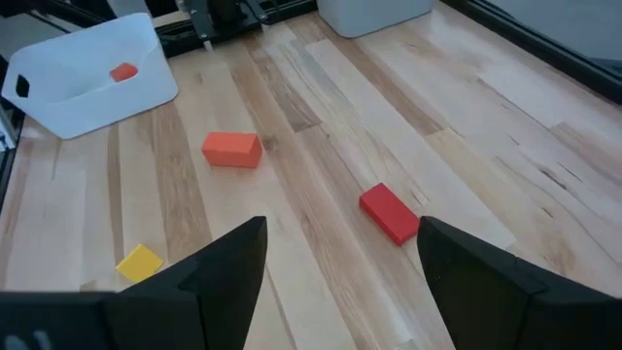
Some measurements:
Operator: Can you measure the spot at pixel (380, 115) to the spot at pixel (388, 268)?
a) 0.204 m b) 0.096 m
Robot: a
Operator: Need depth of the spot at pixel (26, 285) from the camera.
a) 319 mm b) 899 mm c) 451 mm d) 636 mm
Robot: a
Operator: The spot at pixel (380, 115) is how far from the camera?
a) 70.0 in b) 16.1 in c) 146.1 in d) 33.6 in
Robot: b
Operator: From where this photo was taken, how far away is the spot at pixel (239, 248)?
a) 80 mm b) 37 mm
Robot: a
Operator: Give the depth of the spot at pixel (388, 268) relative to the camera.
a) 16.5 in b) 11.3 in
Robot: b
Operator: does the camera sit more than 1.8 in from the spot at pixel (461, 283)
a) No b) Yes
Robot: b
